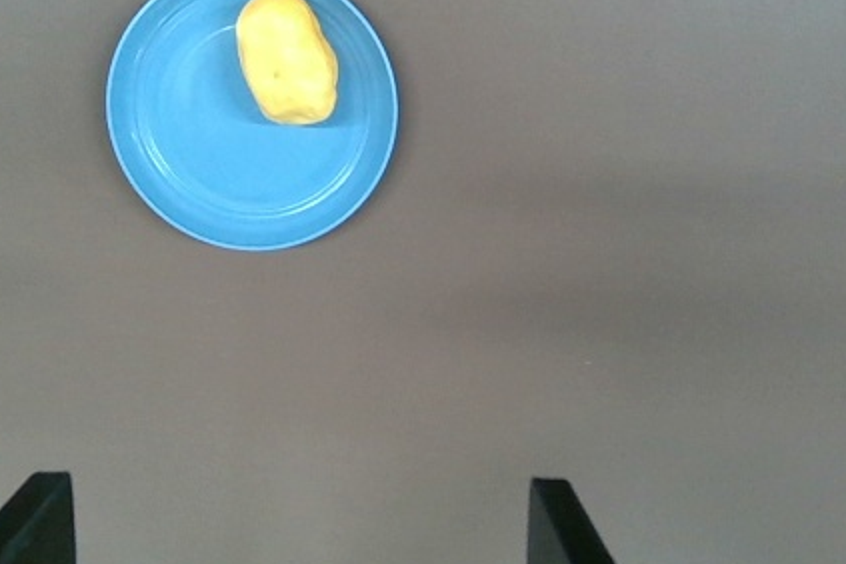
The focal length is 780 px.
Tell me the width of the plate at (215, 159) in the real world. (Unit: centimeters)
20.0 cm
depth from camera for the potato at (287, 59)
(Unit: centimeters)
49.3 cm
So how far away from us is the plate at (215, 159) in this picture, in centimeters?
55.3 cm
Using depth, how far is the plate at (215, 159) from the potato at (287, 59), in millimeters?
102 mm
